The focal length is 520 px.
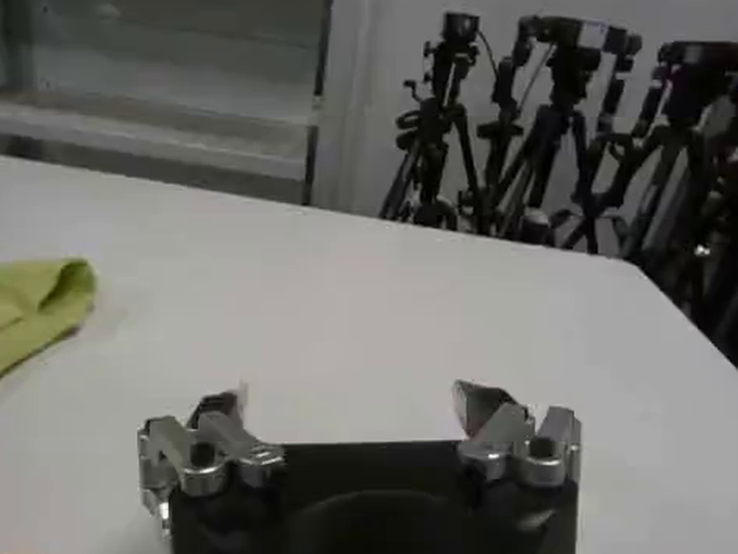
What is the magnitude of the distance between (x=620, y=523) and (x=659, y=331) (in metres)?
0.268

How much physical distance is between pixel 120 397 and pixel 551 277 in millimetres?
447

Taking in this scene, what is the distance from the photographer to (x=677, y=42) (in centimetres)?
116.6

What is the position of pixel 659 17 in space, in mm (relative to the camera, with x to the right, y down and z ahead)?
(784, -700, 1445)

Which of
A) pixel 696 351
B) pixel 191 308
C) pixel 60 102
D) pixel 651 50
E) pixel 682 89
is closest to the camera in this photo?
pixel 191 308

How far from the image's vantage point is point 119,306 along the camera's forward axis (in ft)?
1.283

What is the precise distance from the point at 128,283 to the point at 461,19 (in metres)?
0.840

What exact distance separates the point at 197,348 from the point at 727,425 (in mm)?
381

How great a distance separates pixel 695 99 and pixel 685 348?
900 mm

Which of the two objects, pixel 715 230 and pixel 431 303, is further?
pixel 715 230

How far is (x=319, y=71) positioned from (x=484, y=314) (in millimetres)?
636

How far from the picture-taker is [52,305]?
1.221 feet

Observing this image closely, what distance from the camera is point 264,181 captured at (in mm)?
1456

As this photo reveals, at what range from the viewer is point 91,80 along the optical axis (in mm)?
1416

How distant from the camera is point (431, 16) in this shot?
1449 millimetres

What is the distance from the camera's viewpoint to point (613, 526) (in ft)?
0.903

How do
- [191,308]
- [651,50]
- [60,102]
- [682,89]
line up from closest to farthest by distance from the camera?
[191,308]
[682,89]
[60,102]
[651,50]

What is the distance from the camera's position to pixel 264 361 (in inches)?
14.08

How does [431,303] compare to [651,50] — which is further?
[651,50]

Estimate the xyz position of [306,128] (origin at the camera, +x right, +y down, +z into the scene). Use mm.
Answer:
(-169, -395, 1385)

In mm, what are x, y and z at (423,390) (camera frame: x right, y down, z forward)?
(37, 78, 357)

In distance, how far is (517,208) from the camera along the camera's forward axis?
1216 millimetres

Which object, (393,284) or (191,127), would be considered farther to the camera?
(191,127)
